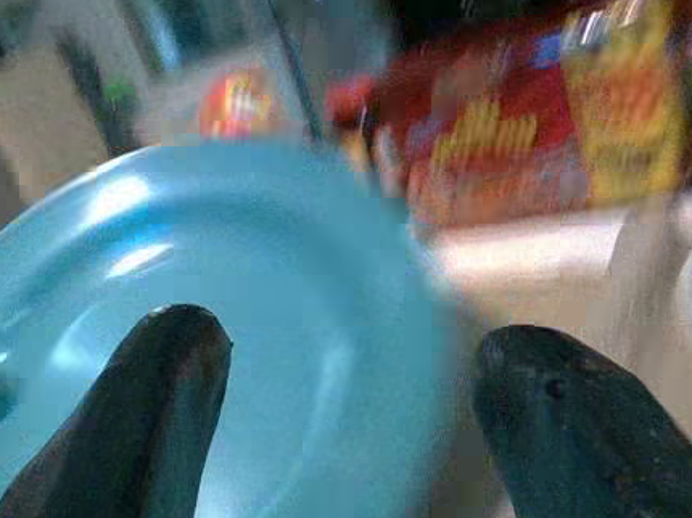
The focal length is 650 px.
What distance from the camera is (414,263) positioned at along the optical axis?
0.200m

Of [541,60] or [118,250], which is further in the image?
[541,60]

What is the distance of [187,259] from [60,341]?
0.206 feet

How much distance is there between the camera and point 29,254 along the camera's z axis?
26.1 centimetres

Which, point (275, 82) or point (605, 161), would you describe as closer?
point (605, 161)

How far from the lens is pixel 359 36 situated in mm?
554

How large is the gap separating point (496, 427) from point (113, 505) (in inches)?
2.27

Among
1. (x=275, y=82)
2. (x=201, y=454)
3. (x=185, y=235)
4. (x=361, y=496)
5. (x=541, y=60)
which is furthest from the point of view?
(x=275, y=82)

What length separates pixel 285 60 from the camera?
0.572 meters

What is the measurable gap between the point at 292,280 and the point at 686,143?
268mm

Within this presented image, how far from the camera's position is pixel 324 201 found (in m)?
0.227

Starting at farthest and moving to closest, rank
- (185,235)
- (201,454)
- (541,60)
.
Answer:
(541,60)
(185,235)
(201,454)

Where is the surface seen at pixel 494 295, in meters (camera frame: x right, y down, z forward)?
(0.081, 0.020, 0.364)

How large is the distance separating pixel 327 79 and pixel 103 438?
543 mm

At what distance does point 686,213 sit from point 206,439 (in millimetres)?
353

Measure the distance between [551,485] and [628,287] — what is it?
0.238 m

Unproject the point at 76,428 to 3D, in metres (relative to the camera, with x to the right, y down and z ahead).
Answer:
(-0.029, 0.018, 0.066)

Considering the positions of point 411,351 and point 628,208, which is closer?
point 411,351

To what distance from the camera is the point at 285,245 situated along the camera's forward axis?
236mm

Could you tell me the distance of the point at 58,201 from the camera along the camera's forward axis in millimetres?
268

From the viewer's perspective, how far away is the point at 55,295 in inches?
10.36

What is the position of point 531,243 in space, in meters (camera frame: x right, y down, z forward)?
(0.113, -0.009, 0.408)

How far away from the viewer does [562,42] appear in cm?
37.8
